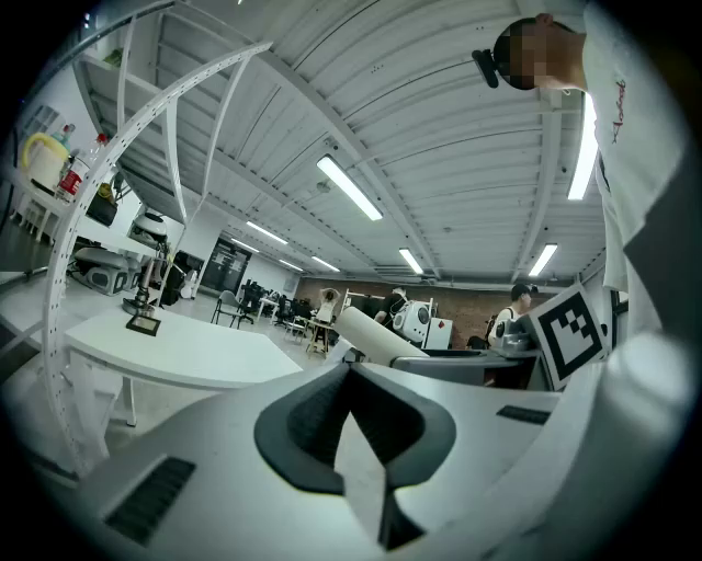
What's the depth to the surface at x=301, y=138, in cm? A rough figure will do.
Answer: Approximately 169 cm.
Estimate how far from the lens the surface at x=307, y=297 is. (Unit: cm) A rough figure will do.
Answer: Approximately 522 cm.
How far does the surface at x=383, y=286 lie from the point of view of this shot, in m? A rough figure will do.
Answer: Approximately 4.86 m.
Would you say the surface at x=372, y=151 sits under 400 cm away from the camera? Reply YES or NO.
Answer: YES.
